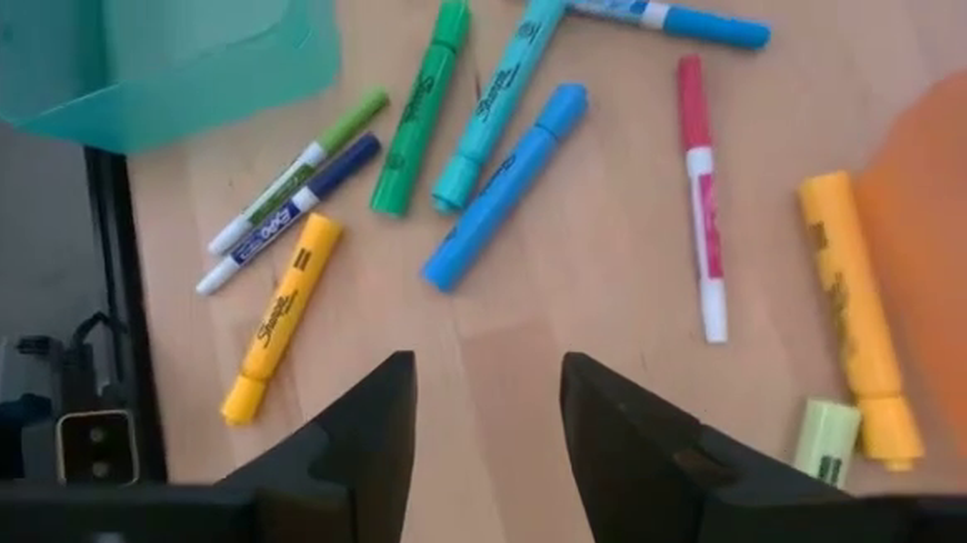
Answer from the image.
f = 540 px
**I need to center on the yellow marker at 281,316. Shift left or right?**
Pretty sure it's left.

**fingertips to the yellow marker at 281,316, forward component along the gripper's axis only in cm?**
17cm.

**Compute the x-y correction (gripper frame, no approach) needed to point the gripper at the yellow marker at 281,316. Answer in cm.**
Move the gripper 10cm left and 5cm down.

